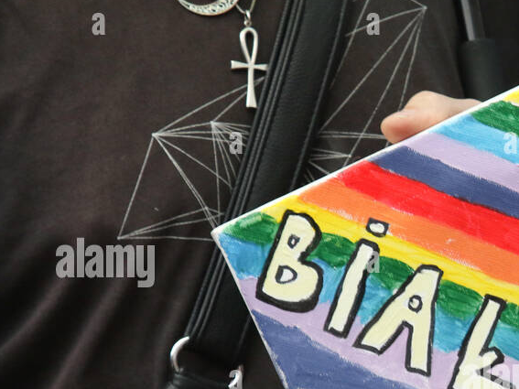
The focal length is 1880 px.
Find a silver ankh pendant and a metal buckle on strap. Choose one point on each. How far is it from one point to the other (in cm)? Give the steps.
Silver ankh pendant: at (249, 61), depth: about 98.9 cm
Metal buckle on strap: at (179, 368), depth: about 97.4 cm
Offset across the image: about 16.5 cm
Depth offset = 98.9 - 97.4 = 1.5 cm
Distance = sqrt(offset across the image^2 + depth offset^2) = sqrt(16.5^2 + 1.5^2) = 16.6 cm
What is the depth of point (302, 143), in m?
0.98
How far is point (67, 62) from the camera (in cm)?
97.8
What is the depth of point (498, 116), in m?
0.93
